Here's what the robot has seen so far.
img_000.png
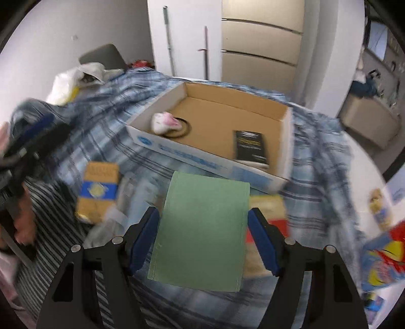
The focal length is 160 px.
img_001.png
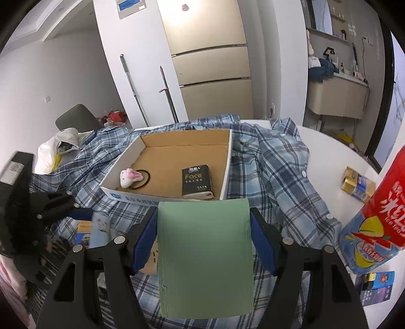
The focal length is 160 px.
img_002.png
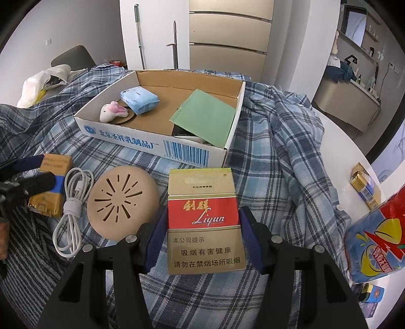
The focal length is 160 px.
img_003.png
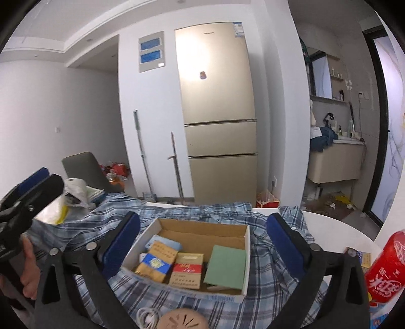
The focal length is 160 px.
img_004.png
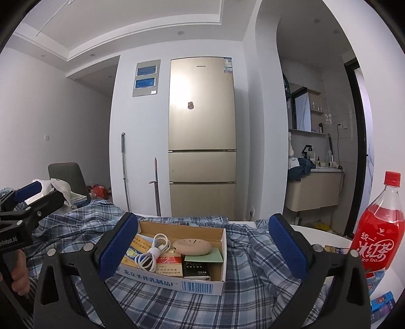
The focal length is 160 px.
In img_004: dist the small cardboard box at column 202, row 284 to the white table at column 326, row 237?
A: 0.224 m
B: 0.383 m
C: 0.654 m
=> B
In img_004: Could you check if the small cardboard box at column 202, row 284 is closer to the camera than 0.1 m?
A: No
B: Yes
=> A
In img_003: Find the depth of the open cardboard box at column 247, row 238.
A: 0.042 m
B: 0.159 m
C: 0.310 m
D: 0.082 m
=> C
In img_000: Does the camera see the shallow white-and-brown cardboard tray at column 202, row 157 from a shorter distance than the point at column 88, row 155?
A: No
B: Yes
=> B
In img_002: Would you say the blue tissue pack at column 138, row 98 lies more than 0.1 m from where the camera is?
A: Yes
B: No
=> A
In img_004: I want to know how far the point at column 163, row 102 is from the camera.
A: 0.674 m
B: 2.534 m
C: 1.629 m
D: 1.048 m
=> C
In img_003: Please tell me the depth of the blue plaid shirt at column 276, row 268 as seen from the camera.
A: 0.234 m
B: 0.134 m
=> A
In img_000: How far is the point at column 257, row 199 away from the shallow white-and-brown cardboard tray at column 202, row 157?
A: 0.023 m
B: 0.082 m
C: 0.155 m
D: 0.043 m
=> B
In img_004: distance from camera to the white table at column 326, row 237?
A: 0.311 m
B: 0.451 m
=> A
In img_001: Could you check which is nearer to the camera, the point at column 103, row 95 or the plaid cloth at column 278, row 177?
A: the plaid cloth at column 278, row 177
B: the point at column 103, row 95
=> A
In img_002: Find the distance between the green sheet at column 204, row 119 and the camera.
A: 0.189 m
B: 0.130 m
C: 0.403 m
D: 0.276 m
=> A
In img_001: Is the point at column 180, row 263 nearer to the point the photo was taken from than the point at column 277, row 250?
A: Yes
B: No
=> B
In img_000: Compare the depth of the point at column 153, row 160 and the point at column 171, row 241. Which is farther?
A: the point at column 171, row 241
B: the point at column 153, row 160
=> B
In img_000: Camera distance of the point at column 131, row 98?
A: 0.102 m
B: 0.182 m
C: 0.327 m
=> C
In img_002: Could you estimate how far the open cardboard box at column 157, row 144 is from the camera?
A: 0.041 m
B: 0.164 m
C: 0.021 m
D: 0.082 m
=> B
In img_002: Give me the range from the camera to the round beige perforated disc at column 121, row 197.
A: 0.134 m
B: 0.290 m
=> A
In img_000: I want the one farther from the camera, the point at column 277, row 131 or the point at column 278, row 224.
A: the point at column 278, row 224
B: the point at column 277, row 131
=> B
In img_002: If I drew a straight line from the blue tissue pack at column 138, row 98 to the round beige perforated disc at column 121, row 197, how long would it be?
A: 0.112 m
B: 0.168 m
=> B
